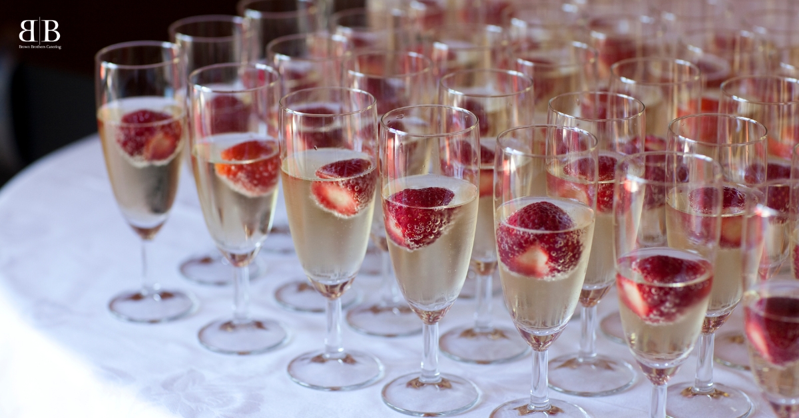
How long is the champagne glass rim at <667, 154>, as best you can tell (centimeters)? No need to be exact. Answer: 5
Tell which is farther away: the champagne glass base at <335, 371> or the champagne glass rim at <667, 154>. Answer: champagne glass base
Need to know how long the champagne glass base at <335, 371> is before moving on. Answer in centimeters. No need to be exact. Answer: 5
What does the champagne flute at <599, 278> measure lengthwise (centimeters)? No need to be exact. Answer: 17
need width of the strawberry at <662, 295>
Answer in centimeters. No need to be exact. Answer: 4
